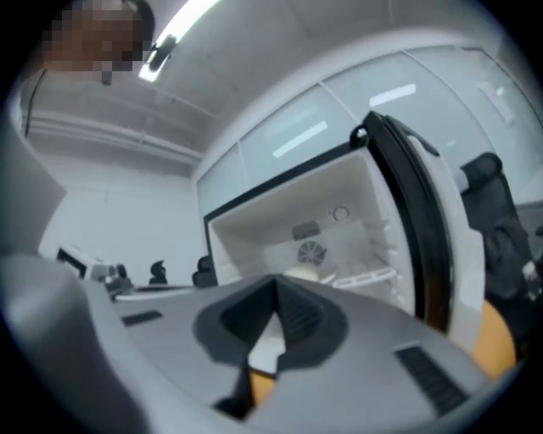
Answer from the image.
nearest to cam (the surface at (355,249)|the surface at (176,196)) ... The surface at (355,249).
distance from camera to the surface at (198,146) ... 2006 millimeters.
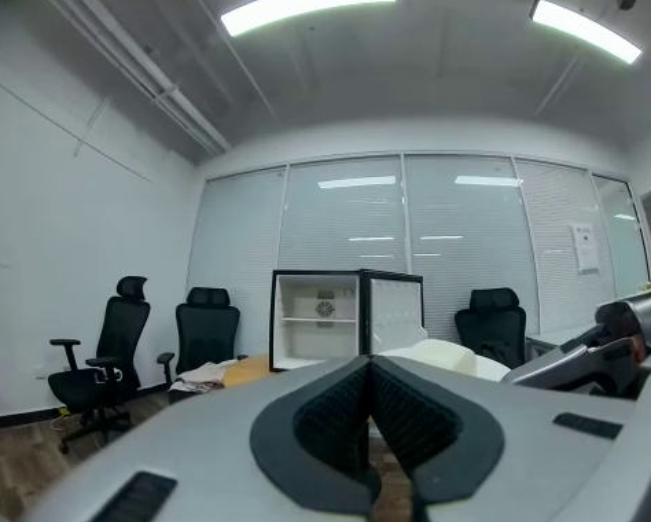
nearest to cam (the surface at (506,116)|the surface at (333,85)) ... The surface at (506,116).
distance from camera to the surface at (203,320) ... 1549 millimeters.
